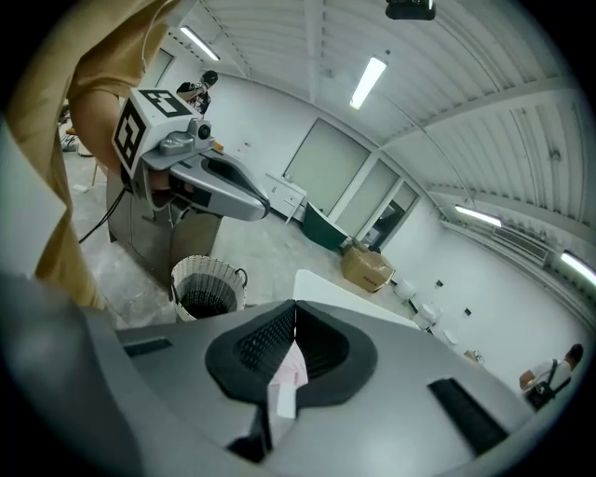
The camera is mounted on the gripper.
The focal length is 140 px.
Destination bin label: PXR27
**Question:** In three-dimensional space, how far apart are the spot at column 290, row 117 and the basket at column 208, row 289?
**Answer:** Roughly 3.79 m.

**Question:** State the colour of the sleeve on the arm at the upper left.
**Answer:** The sleeve is a tan or mustard colour.

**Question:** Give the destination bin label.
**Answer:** PXR27

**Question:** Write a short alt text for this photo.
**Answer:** Fisheye gripper view of a white-walled workshop

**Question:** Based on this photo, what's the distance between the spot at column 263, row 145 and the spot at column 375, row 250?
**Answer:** Roughly 3.74 m.

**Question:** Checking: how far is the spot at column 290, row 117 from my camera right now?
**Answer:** Roughly 2.83 m.

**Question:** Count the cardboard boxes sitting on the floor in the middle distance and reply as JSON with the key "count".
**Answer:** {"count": 1}

